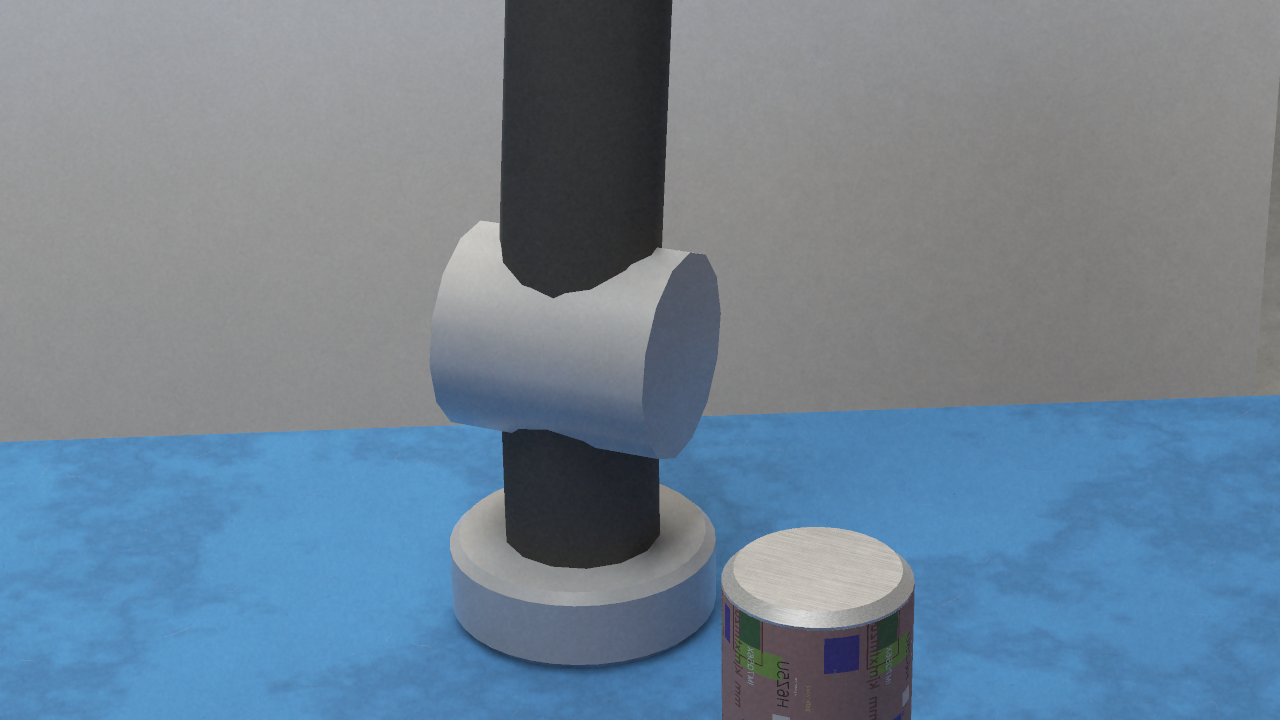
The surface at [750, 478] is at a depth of 1.4 metres.
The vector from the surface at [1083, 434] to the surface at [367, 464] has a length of 0.3 metres.
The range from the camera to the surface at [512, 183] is 1.2 metres.
